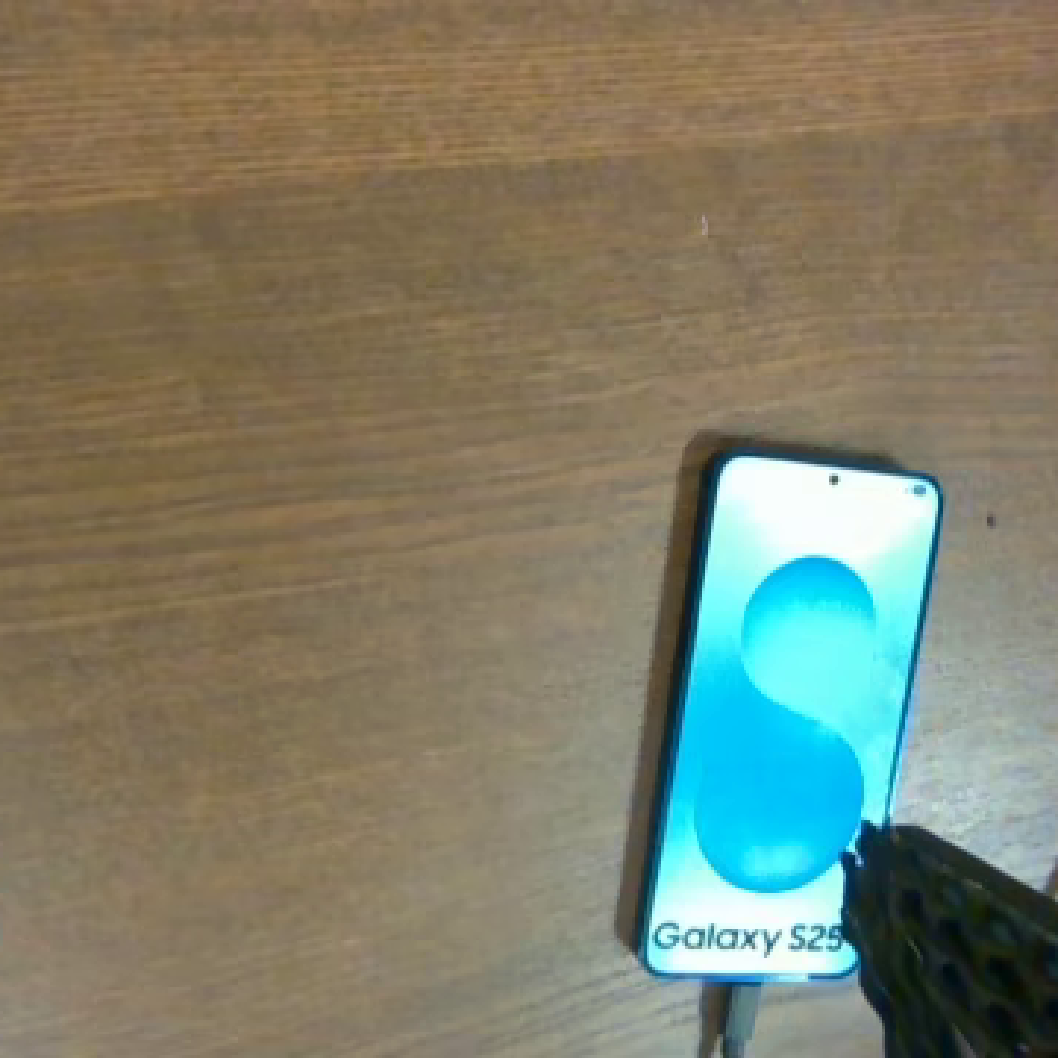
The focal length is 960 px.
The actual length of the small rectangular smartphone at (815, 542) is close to 158 mm.
